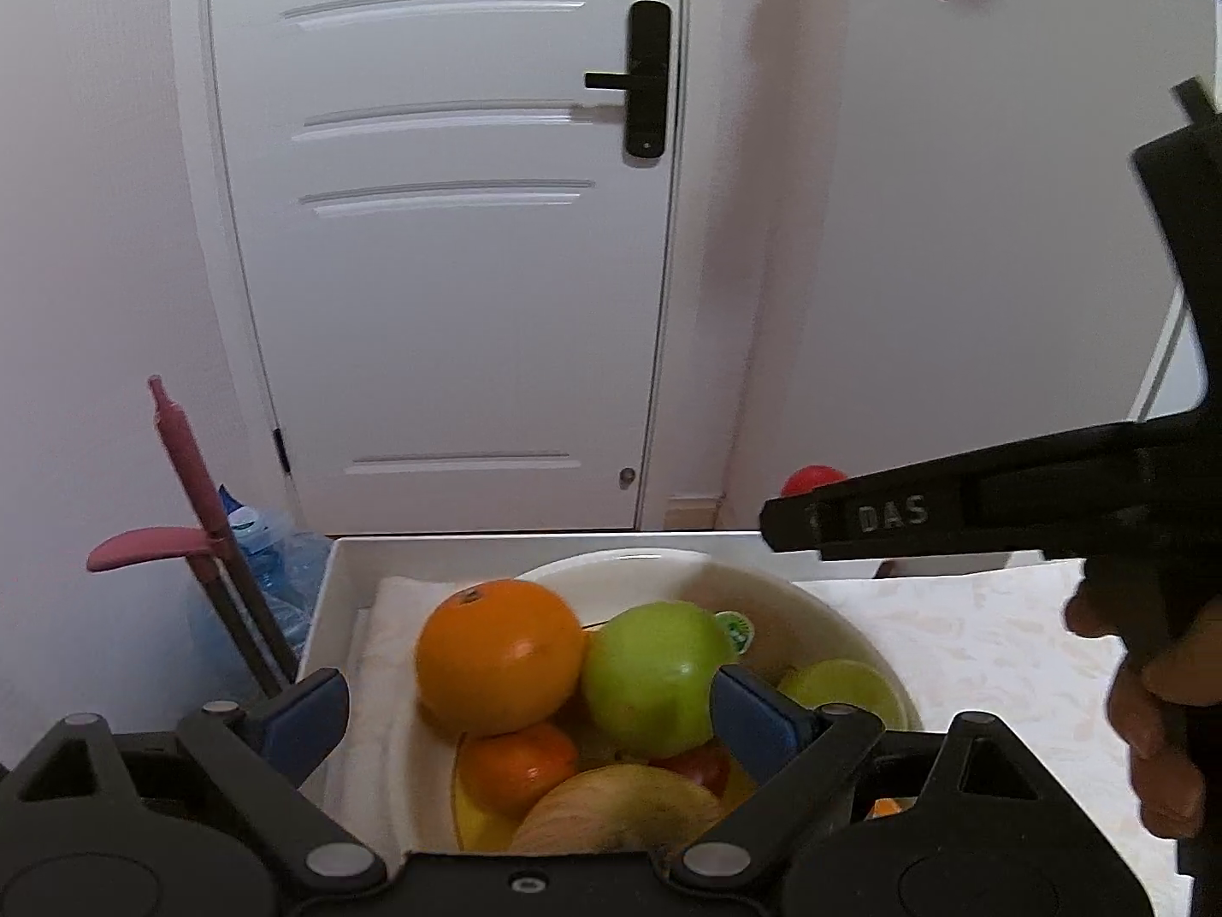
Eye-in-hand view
Of the white bowl at (801, 631) and the large orange at (497, 654), the one nearer the lens is the large orange.
The range from the camera to the red fruit at (706, 762) is 19.8 cm.
The real-world width of the large orange at (497, 654) is close to 5.5 cm.
The distance between the camera and the green apple at (649, 670) comes out to 18.9 cm.
